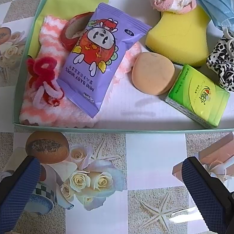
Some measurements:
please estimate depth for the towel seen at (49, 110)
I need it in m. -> 0.177 m
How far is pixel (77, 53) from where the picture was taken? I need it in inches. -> 6.5 in
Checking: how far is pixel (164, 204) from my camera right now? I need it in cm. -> 17.7 cm
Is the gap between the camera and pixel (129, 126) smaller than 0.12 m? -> nope
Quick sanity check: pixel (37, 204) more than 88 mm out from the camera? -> yep
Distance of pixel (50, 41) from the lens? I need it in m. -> 0.191 m
